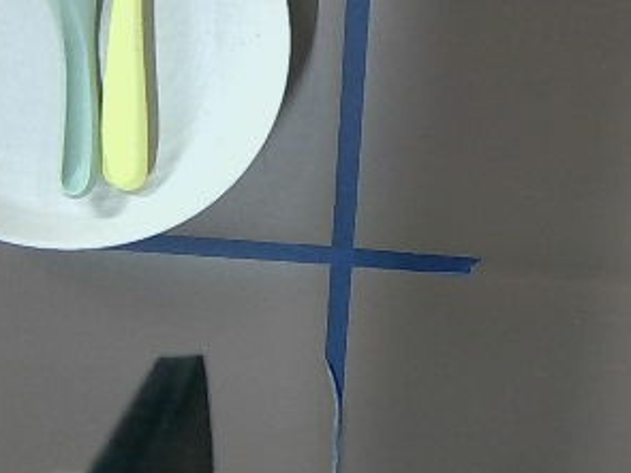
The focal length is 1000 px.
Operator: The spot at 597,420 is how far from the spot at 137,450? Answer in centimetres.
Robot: Around 41.4 centimetres.
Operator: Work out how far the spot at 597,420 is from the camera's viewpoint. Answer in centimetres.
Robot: Around 49.7 centimetres.
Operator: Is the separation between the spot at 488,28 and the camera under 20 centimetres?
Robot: no
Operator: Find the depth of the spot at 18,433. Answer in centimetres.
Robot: The depth is 53.7 centimetres.
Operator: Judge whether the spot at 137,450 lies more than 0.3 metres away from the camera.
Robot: no
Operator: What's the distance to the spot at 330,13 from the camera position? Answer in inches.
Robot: Around 16.1 inches.
